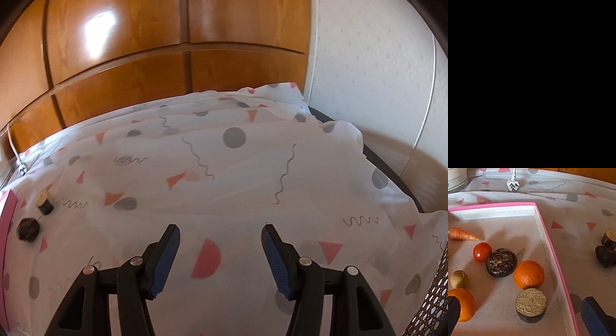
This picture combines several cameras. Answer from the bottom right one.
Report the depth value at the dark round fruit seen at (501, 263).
22.3 centimeters

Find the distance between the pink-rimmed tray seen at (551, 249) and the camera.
24.3 centimeters

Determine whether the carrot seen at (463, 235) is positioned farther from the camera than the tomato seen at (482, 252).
yep

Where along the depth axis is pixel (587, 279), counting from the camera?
24.9 centimeters

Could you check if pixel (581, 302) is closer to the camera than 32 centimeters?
yep

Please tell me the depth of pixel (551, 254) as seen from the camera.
24.4 centimeters

